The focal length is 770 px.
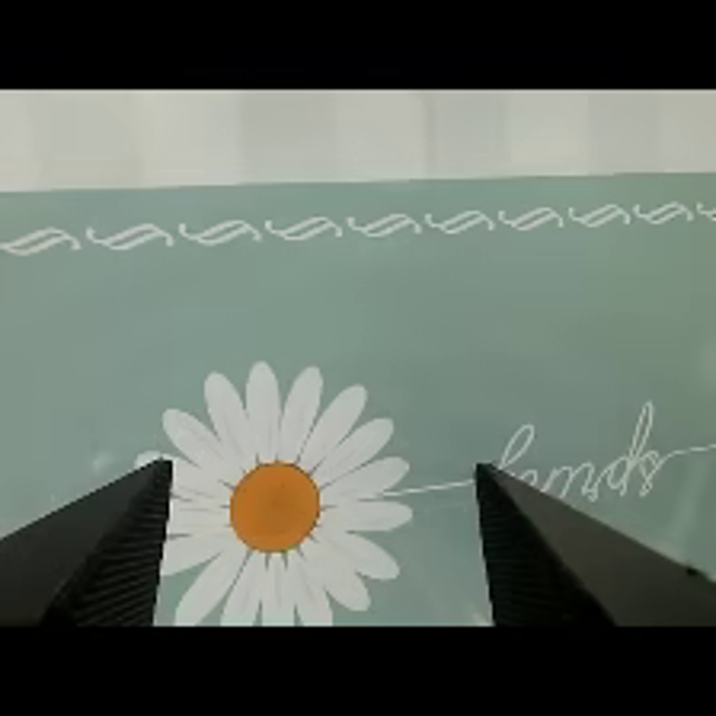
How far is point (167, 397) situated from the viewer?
0.989ft

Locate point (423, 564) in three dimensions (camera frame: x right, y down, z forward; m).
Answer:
(0.039, 0.085, 0.336)

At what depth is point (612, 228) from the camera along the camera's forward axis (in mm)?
350

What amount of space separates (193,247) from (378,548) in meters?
0.148

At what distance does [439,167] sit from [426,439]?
11.6 cm

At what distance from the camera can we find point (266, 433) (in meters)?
0.313

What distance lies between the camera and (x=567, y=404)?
13.79 inches

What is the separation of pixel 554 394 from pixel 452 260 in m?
0.078

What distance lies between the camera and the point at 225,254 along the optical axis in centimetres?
30.4

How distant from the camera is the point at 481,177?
331mm

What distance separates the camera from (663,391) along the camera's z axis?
364 millimetres

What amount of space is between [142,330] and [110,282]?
0.022 meters

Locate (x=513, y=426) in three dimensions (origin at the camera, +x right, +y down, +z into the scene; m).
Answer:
(0.080, 0.025, 0.344)

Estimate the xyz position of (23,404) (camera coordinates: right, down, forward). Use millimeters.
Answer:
(-116, 13, 287)

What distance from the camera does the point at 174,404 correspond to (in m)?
0.302

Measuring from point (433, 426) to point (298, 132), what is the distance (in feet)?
0.444

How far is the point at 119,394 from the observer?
296 millimetres

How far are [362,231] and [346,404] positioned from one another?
0.072m
